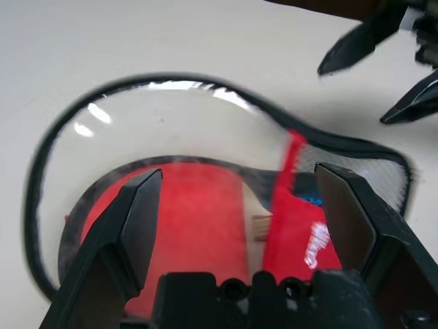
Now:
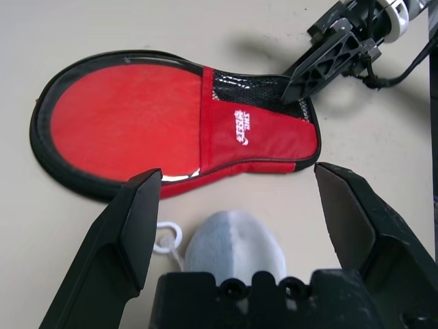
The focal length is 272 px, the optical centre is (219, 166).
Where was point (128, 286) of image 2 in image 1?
on the gripper
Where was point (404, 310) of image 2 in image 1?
on the gripper
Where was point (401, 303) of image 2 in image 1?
on the gripper
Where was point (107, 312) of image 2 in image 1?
on the gripper
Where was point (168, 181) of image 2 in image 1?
hidden
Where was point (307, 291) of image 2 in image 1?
on the gripper
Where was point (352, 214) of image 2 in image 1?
on the gripper
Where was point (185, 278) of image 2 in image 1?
on the gripper
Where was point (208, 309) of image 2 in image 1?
on the gripper
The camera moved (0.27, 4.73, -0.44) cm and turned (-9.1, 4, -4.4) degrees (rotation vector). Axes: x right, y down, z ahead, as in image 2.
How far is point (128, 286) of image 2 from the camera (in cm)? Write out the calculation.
Match in image 1: it moves with the camera, so can't triangulate
Depth ≈ 8.6 cm
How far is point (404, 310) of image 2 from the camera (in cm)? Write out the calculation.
Match in image 1: it moves with the camera, so can't triangulate
Depth ≈ 6.8 cm
